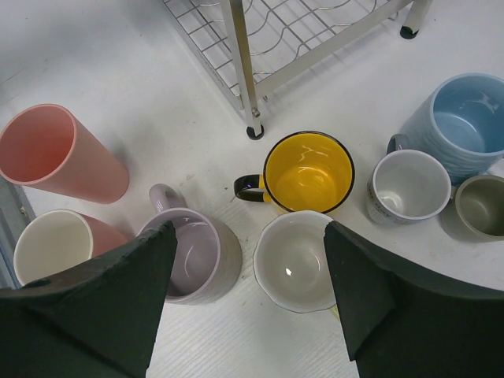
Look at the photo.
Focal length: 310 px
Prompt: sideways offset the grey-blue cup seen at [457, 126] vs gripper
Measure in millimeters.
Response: right: 250

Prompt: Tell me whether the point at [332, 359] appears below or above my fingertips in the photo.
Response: Below

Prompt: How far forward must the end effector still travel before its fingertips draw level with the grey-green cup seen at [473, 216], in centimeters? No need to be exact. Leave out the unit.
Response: 11

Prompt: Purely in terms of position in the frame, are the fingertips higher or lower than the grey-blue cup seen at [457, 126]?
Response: Lower

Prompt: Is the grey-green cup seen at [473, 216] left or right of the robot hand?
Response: right

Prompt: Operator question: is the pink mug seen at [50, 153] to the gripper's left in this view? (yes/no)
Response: Yes

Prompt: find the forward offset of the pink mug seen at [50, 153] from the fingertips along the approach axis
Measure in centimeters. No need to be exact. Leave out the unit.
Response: 17

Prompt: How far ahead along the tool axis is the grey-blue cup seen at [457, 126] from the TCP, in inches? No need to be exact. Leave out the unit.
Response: 8

